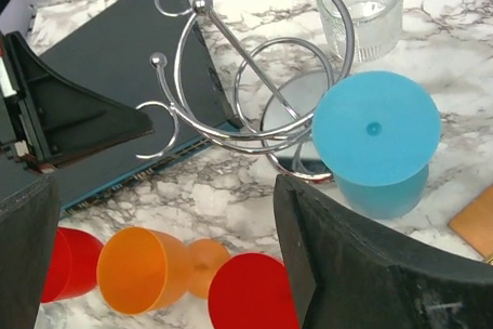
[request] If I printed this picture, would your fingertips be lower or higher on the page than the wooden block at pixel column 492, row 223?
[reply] higher
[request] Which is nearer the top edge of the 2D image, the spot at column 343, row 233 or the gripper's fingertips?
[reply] the gripper's fingertips
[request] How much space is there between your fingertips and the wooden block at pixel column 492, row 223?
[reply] 15.8 in
